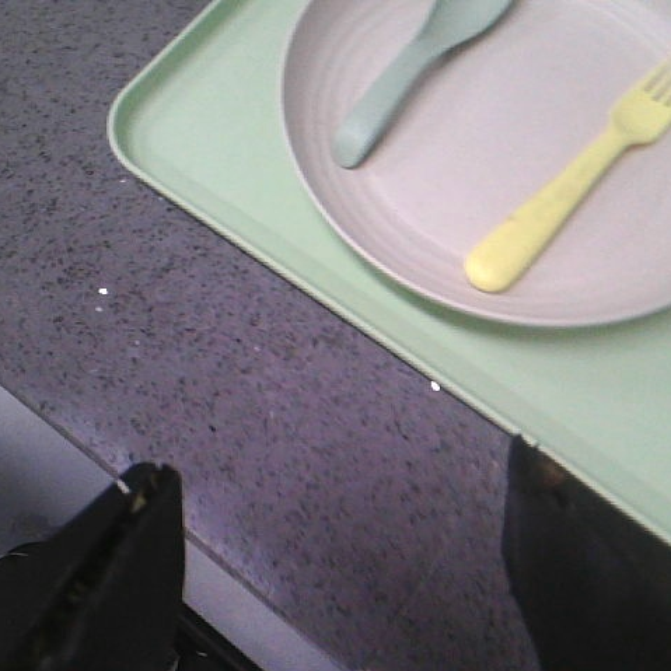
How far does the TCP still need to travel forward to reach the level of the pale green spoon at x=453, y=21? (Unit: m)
About 0.290 meters
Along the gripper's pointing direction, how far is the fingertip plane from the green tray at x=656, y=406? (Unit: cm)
About 16.3 centimeters
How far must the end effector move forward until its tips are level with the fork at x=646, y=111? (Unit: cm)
About 26.1 centimeters
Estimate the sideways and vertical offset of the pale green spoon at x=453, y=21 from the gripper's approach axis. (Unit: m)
Right 0.060 meters, up 0.089 meters
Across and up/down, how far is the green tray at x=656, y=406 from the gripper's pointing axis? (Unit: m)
Right 0.134 meters, down 0.066 meters
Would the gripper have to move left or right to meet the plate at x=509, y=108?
Right
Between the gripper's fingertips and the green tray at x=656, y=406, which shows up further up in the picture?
The green tray at x=656, y=406
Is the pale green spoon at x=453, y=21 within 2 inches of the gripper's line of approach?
No
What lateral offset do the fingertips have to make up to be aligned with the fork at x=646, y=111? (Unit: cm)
Right 15.3 centimeters
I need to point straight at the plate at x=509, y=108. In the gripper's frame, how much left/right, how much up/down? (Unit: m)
Right 0.087 meters, up 0.048 meters
